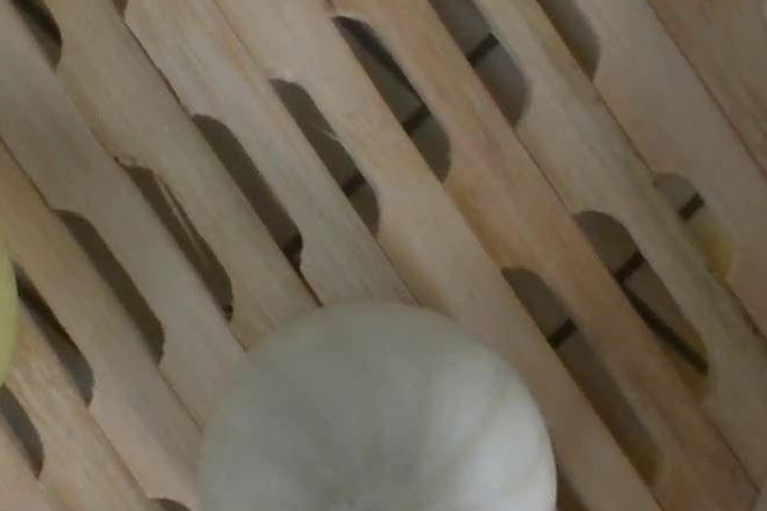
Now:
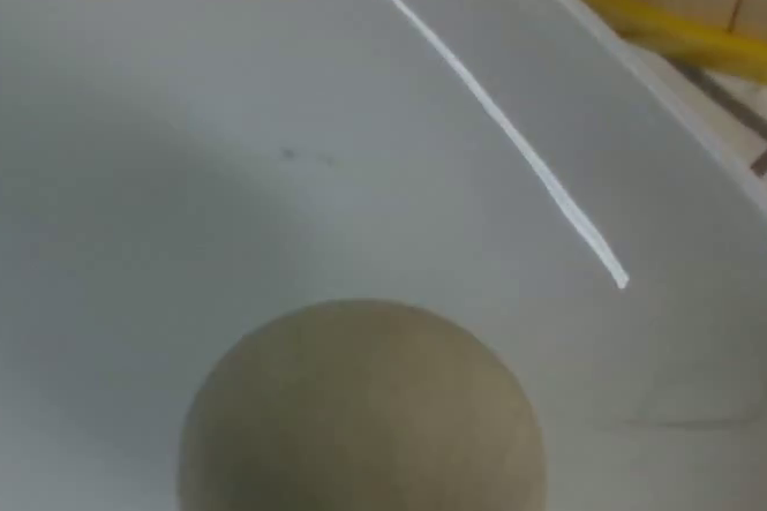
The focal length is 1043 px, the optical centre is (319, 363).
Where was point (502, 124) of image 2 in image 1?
out of view
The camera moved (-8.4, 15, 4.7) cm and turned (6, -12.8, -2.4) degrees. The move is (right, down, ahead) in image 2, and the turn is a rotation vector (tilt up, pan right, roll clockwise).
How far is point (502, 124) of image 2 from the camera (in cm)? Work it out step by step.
In image 1: out of view, so can't triangulate
Depth by eye ≈ 16.4 cm
